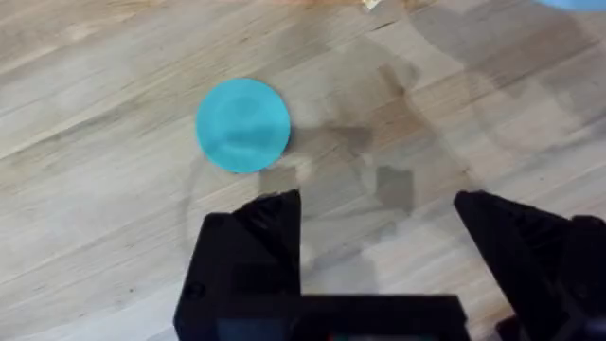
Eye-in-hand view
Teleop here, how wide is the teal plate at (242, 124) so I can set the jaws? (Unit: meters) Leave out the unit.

0.115

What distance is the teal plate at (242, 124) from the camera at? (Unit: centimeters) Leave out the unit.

42.3

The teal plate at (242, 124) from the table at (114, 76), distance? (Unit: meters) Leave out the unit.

0.167

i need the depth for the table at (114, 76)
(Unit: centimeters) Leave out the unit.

42.1

